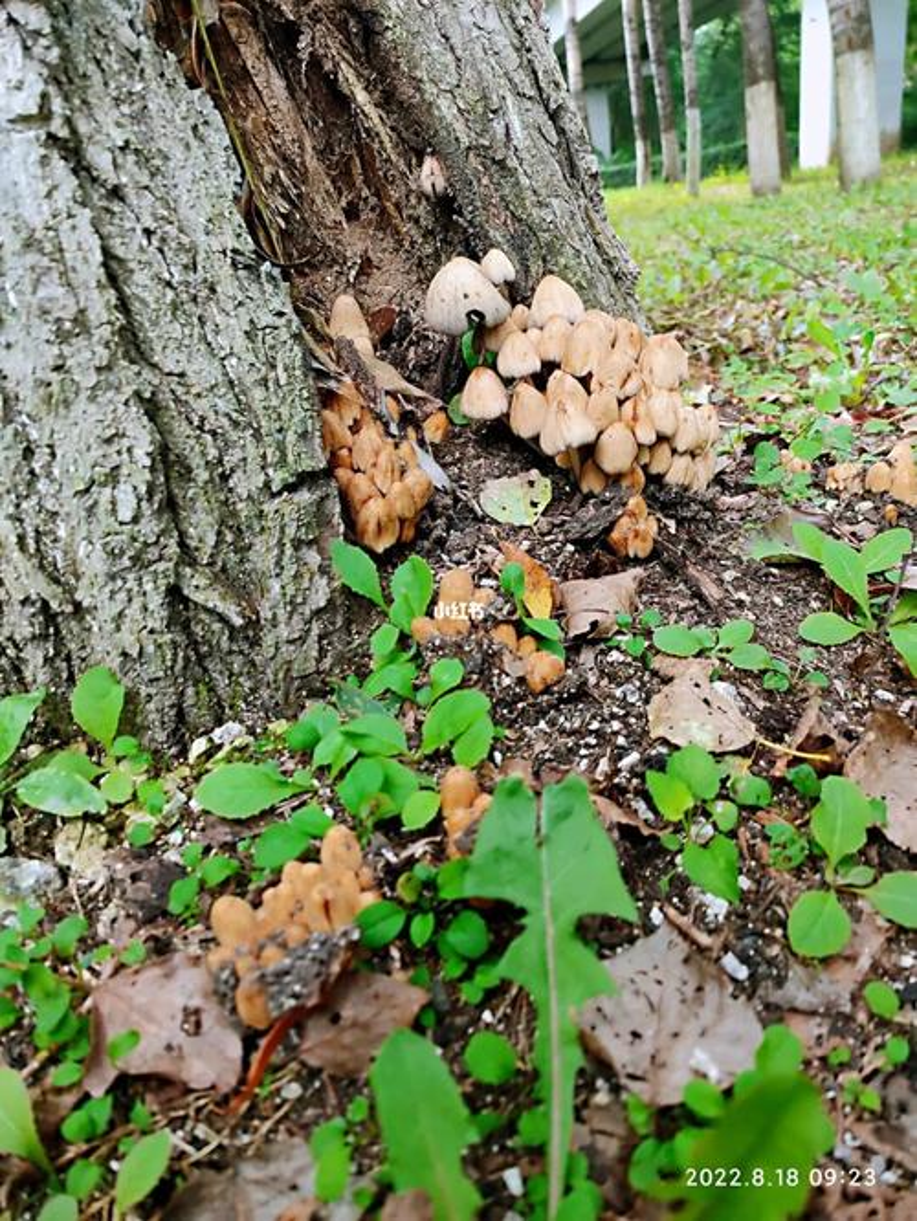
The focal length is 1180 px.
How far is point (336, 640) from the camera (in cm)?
42.9
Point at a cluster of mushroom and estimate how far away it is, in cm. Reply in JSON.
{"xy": [576, 378], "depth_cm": 48.5}
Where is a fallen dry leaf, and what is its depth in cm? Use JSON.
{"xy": [670, 1020], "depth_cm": 31.1}
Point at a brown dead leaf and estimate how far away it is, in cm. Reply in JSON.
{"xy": [259, 1190], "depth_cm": 28.9}
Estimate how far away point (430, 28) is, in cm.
49.4
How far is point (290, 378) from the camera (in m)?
0.426
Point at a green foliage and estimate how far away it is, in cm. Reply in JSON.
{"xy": [551, 943], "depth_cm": 30.5}
